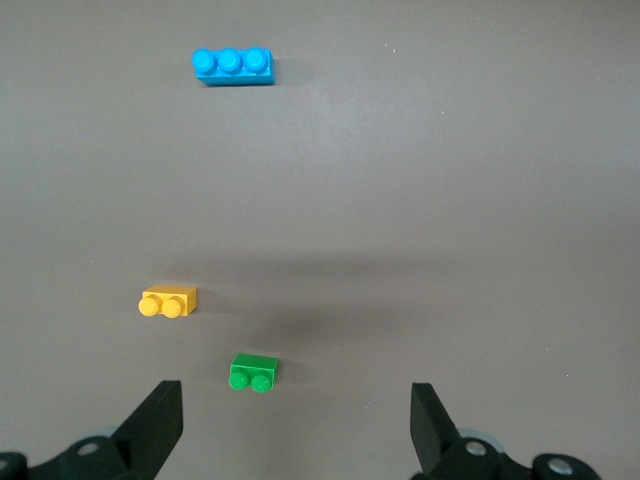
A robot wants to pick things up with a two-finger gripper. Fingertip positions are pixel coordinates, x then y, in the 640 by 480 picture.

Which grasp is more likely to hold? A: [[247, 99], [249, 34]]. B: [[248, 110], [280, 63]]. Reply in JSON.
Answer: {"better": "A", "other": "slips"}

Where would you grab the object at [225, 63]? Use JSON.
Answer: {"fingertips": [[235, 46], [237, 89]]}

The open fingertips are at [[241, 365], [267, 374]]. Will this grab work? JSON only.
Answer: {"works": false, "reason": "too_narrow"}

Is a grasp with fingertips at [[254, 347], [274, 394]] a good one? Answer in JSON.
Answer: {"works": true}

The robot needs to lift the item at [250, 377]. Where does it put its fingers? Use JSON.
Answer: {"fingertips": [[229, 357], [279, 383]]}

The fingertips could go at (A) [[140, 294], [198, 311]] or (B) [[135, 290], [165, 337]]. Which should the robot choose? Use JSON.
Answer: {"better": "A", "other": "slips"}

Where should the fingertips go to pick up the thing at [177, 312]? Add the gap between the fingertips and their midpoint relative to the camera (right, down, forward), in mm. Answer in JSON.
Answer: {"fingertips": [[166, 320], [169, 278]], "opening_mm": 62, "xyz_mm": [-219, 78, 548]}

